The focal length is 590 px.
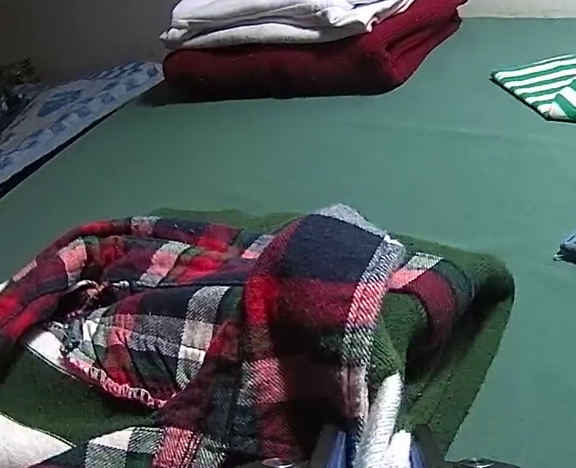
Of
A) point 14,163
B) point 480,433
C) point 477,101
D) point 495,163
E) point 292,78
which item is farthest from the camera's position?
point 14,163

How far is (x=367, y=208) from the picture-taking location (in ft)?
1.16

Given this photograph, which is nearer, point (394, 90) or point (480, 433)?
point (480, 433)

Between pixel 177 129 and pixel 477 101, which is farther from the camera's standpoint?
pixel 177 129

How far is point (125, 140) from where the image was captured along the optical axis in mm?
579

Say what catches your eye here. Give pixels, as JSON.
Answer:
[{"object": "plaid garment", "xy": [192, 331]}]

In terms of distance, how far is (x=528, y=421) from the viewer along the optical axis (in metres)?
0.20

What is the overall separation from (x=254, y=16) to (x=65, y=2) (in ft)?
2.04

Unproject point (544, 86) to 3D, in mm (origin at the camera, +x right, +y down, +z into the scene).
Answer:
(195, -120, 422)

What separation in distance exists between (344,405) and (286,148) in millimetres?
332

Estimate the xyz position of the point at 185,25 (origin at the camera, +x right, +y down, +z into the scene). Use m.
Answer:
(-0.107, -0.209, 0.566)

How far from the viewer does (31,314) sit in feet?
0.74

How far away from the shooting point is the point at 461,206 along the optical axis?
327 millimetres

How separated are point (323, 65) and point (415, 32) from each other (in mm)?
95

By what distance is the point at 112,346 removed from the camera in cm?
21.0

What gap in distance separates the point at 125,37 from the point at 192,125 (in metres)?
0.49

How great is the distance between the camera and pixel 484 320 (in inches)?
9.26

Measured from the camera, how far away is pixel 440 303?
0.651 feet
